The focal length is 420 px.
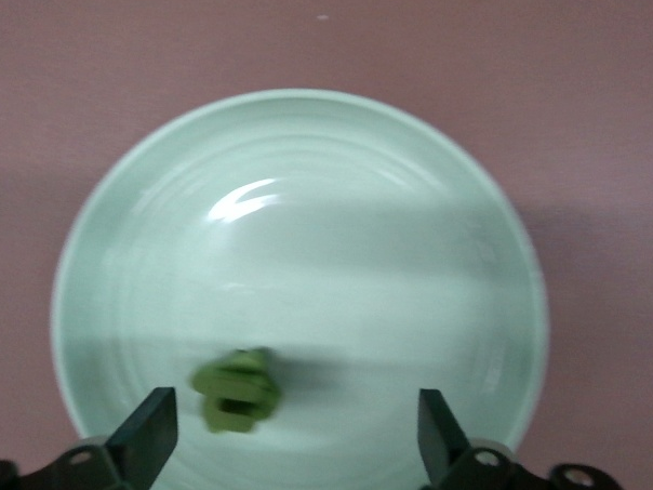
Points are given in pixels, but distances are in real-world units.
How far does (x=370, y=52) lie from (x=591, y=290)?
0.489 feet

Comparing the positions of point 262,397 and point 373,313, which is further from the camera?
point 373,313

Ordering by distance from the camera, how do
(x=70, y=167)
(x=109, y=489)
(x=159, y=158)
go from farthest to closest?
(x=70, y=167), (x=159, y=158), (x=109, y=489)

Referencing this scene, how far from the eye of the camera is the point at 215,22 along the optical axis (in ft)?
0.596

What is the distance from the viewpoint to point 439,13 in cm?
18.2

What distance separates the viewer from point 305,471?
196 millimetres

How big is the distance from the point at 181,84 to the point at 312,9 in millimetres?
66

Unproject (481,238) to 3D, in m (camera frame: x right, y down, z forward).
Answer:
(0.064, -0.003, 0.173)

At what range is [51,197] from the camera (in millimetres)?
189

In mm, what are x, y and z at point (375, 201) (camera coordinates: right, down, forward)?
(21, -19, 184)

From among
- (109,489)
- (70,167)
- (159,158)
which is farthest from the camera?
(70,167)

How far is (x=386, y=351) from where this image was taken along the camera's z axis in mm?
192

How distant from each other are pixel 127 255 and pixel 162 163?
0.144 feet

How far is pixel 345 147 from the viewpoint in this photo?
6.96 inches

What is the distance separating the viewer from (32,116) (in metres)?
0.185

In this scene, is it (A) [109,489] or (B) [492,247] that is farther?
(B) [492,247]

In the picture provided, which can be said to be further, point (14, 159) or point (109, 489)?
point (14, 159)

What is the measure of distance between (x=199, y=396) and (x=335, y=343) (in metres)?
0.068

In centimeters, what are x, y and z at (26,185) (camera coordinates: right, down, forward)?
(-13.6, -2.7, 18.8)

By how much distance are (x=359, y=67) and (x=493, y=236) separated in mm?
92

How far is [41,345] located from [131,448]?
116 mm

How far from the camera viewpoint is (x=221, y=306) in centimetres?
18.9

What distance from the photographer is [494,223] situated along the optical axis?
0.549 feet
